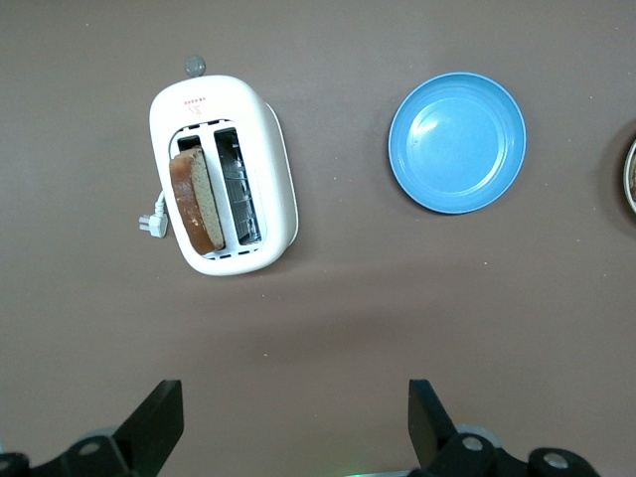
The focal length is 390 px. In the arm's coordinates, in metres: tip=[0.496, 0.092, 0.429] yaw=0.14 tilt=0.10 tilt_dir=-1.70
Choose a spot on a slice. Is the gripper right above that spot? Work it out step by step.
Slice: at (189, 171)
Spot straight below the gripper: (322, 231)
Gap right in the picture ≈ -0.118 m
Gap up in the picture ≈ 0.093 m
Picture right, in the arm's axes = (cos(yaw), sin(yaw)) = (cos(0.14), sin(0.14)) = (0.990, 0.140)
Picture up, in the arm's axes = (-sin(yaw), cos(yaw)) = (-0.140, 0.990)
Move = gap right × picture right + gap up × picture up = -0.118 × (0.990, 0.140) + 0.093 × (-0.140, 0.990) = (-0.130, 0.076) m
New position = tip + move = (0.496, 0.092) + (-0.130, 0.076) = (0.366, 0.168) m
Length of the move = √((-0.130)² + 0.076²) = 0.151 m
Lined up (within 0.02 m)? 0.151 ≥ 0.02, so no
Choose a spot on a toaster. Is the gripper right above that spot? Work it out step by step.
Toaster: at (215, 114)
Spot straight below the gripper: (322, 231)
Gap right in the picture ≈ -0.108 m
Gap up in the picture ≈ 0.154 m
Picture right, in the arm's axes = (cos(yaw), sin(yaw)) = (cos(0.14), sin(0.14)) = (0.990, 0.140)
Picture up, in the arm's axes = (-sin(yaw), cos(yaw)) = (-0.140, 0.990)
Move = gap right × picture right + gap up × picture up = -0.108 × (0.990, 0.140) + 0.154 × (-0.140, 0.990) = (-0.128, 0.137) m
New position = tip + move = (0.496, 0.092) + (-0.128, 0.137) = (0.368, 0.229) m
Length of the move = √((-0.128)² + 0.137²) = 0.187 m
Lined up (within 0.02 m)? 0.187 ≥ 0.02, so no
